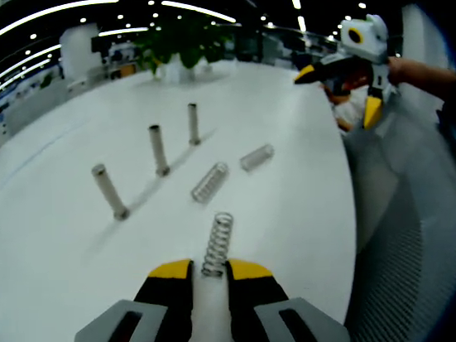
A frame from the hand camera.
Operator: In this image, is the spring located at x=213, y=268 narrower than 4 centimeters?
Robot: Yes
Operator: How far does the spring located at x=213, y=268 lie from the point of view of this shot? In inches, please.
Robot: 4.5 inches
